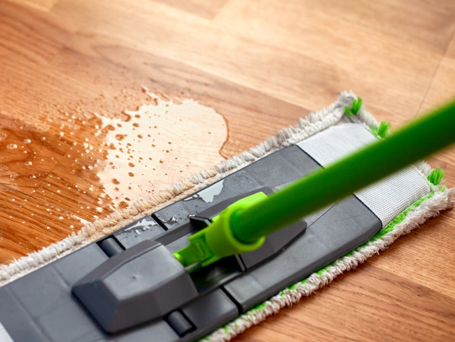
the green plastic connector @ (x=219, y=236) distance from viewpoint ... 70.7 centimetres
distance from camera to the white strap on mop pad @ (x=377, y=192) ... 80.3 centimetres
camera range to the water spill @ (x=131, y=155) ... 82.9 centimetres
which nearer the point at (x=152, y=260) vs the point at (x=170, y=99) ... the point at (x=152, y=260)
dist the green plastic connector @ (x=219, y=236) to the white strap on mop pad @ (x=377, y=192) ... 16.5 centimetres
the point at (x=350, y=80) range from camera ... 91.8 centimetres
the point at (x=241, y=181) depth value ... 79.9 centimetres
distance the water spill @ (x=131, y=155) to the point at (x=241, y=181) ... 9.5 centimetres
